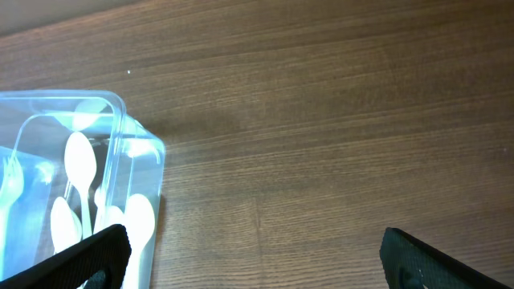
The container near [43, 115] closer than 50 centimeters to the fingertips? Write 1 for yes and 0 for no.
1
